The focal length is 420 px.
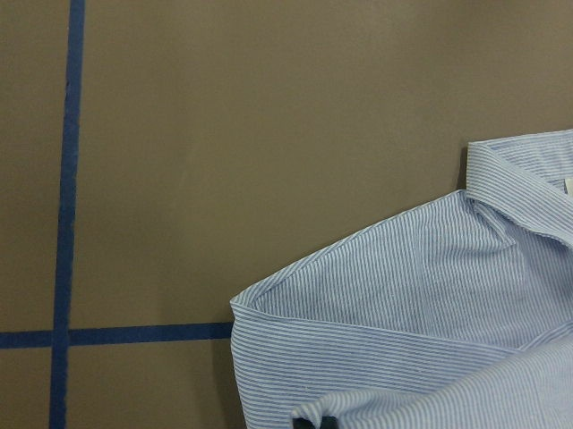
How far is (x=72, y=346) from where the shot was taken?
249 millimetres

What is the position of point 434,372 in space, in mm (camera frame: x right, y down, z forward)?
(96, 102, 272)

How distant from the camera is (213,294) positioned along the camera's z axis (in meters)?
0.264

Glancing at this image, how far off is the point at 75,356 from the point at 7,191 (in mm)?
110

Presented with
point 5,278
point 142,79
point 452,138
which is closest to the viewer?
point 5,278

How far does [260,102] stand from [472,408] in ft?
0.739

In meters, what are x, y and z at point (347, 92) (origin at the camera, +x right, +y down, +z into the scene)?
(0.043, -0.088, 0.295)

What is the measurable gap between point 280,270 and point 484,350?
0.483 feet

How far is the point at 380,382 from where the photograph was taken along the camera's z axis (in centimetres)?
26.8

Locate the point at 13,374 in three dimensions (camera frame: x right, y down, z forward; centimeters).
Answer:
(-16.0, 9.2, 24.3)

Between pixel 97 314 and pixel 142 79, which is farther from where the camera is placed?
pixel 142 79

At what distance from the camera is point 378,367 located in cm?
26.9

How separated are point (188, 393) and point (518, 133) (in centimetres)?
29.2

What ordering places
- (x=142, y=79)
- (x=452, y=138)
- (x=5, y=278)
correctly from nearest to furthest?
(x=5, y=278) → (x=142, y=79) → (x=452, y=138)

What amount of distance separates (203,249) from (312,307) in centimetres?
8.0

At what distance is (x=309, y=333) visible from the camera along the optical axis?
0.846 ft

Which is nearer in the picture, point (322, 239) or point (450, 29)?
point (322, 239)

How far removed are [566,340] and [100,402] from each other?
0.972 feet

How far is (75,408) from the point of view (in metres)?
0.244

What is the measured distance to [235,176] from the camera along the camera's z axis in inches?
10.89

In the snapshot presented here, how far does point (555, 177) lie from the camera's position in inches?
11.99

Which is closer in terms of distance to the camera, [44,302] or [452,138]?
[44,302]

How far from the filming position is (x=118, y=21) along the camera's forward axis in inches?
11.14
